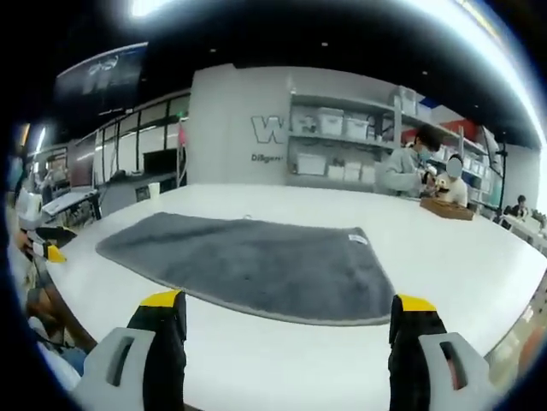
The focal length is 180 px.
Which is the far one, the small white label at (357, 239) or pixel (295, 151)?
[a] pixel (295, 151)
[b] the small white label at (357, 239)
[a]
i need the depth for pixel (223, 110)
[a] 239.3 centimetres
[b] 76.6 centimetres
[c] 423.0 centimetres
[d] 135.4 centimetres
[a]
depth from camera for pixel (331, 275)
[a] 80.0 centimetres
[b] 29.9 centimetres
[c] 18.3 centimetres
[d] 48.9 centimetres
[b]
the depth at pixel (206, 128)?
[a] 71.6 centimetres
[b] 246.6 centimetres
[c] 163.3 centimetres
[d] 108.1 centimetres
[b]
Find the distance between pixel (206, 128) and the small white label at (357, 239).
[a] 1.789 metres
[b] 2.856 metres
[b]
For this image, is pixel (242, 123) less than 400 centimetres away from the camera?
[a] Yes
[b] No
[a]
